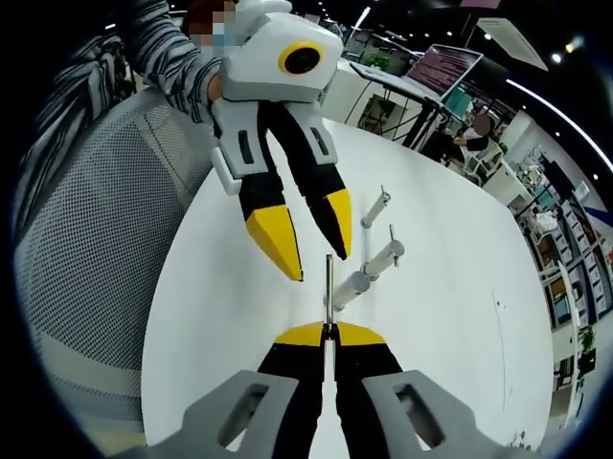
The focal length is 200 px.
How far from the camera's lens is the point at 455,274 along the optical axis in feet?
0.97

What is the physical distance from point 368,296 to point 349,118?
1941 mm

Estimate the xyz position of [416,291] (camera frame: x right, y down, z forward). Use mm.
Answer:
(136, 81, 254)

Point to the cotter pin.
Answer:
[329,286]

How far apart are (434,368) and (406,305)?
0.10m

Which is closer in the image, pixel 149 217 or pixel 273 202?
pixel 273 202

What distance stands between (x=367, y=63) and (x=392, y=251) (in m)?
2.94

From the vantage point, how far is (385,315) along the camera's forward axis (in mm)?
222

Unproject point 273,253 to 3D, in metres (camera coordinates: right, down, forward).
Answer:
(-0.026, 0.011, 0.113)

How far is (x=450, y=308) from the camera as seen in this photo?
0.25 m

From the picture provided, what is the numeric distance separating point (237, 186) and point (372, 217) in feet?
0.68

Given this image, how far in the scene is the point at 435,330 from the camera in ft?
0.74

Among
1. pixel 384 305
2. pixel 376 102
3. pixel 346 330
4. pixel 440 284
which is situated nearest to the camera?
pixel 346 330

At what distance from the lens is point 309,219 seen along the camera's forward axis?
27.3 cm

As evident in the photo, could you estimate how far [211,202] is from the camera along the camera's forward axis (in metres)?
0.24

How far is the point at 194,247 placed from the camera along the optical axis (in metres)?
0.20

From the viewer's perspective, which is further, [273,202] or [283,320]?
[283,320]

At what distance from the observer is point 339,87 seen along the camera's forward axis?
1.50 meters
